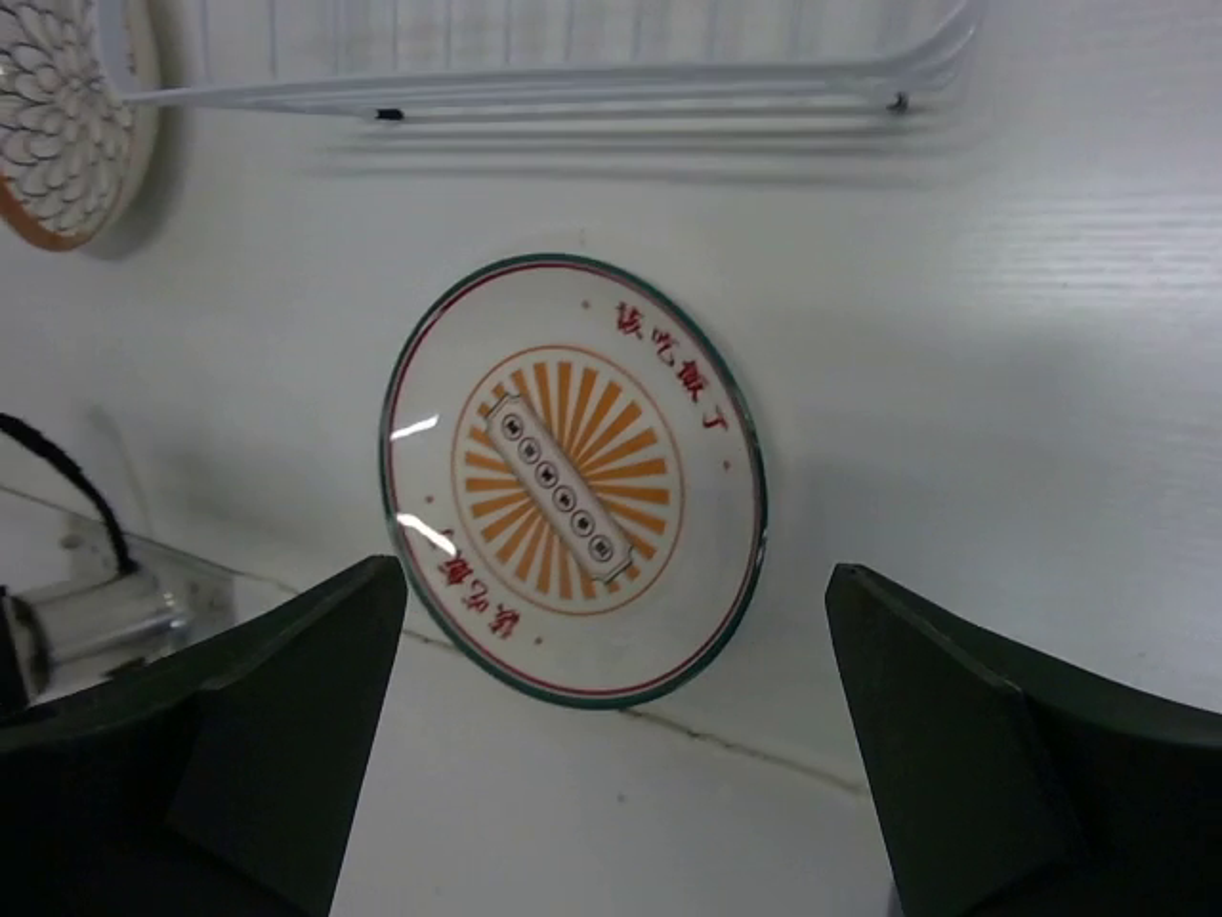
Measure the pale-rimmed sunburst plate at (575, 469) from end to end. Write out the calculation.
Physical size ≈ 20.4 cm
Edge pixels: (572, 256), (572, 703)
Apparent size = 703 - 256 = 447 px
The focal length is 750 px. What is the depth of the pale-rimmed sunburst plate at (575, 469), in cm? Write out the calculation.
Depth = focal length * physical size / apparent size = 750 * 20.4 / 447 = 34.2 cm
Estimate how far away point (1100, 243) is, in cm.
23.4
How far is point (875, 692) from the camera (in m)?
0.12
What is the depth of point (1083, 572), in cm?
25.2
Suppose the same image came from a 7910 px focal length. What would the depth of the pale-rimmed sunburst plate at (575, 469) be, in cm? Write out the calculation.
Depth = focal length * physical size / apparent size = 7910 * 20.4 / 447 = 361.0 cm
